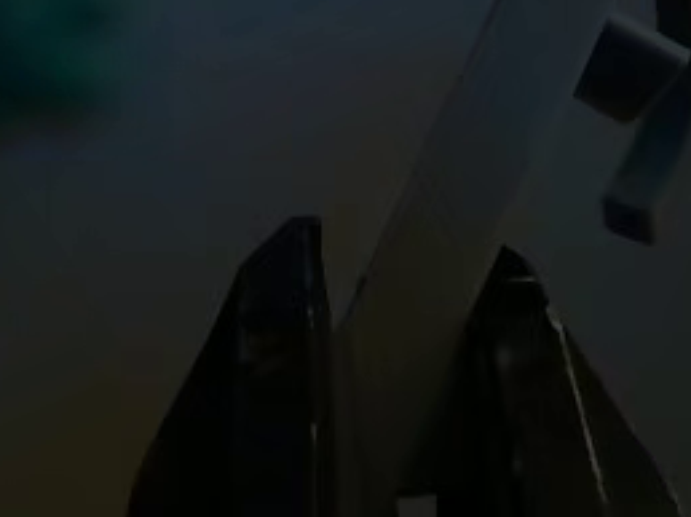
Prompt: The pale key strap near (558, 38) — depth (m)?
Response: Somewhere near 0.089 m.

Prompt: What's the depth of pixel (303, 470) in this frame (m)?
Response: Roughly 0.073 m from the viewpoint.

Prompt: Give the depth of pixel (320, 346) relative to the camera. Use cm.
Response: 8.2 cm or so.

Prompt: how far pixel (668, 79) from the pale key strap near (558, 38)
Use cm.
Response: About 2.2 cm.

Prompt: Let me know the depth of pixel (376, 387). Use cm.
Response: The depth is 8.7 cm.

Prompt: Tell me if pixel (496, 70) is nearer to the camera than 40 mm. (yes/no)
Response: No

